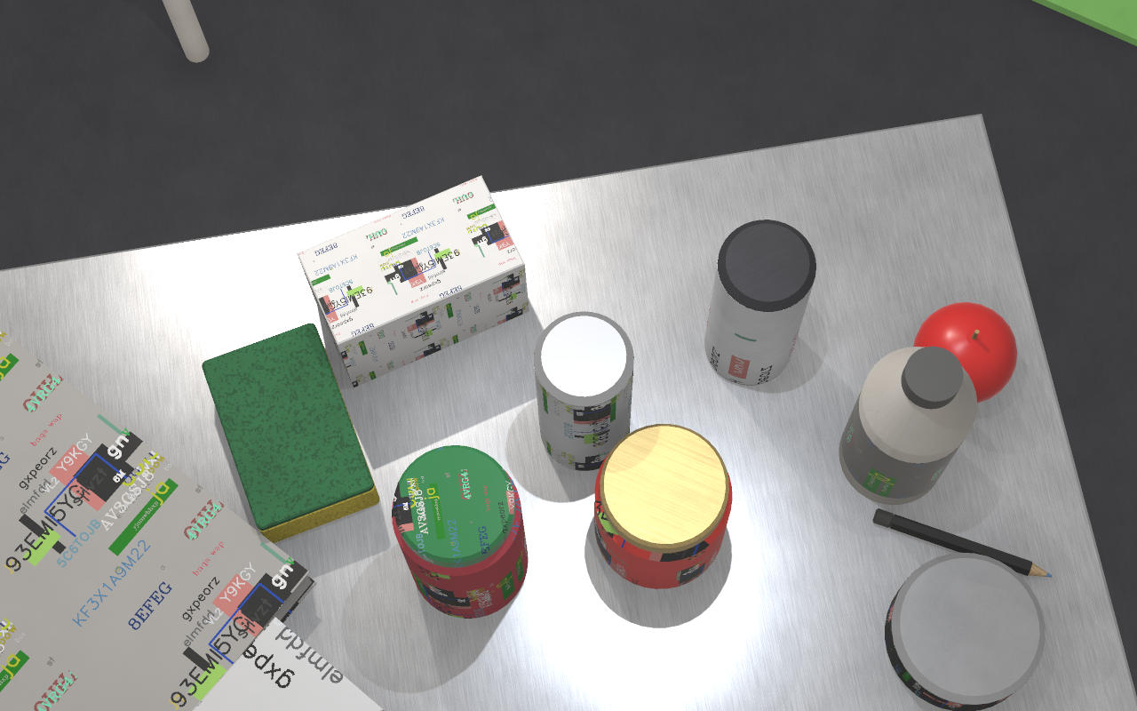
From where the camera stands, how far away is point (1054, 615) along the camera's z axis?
3.565ft

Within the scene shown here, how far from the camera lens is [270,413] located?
3.581 feet

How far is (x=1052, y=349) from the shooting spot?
6.756 ft

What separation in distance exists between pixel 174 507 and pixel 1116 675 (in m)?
0.543

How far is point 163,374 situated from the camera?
1.141 m

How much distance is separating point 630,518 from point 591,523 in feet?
0.330

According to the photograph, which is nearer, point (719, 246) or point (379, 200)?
point (719, 246)

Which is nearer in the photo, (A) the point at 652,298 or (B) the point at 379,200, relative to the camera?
(A) the point at 652,298

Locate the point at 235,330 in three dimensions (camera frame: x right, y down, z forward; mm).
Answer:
(-201, -15, 1149)

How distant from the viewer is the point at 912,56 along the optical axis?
2.177 metres

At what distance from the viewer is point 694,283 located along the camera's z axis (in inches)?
45.49

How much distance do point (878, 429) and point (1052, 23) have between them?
1.309 m

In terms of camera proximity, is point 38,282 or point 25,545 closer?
point 25,545

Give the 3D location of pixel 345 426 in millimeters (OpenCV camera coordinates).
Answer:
(-128, 40, 1088)

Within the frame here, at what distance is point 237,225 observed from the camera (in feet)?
6.952

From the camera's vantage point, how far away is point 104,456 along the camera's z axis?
109.4 centimetres

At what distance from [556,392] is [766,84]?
1.240 m
